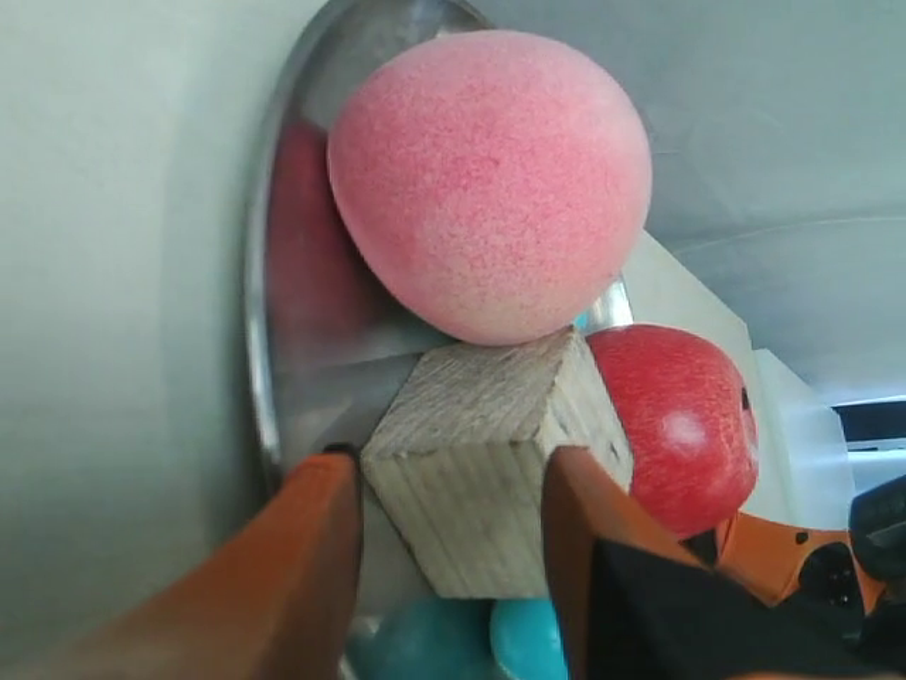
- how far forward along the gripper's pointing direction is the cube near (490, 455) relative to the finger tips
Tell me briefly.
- That'd be 2.9 centimetres.
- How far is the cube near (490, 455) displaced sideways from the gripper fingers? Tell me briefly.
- 0.7 centimetres right.
